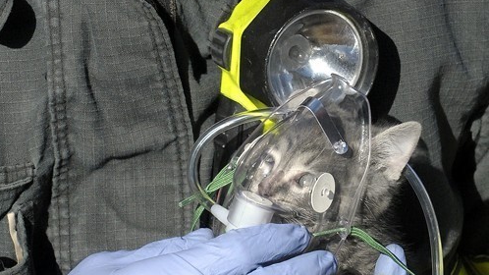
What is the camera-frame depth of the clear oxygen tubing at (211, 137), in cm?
280.4
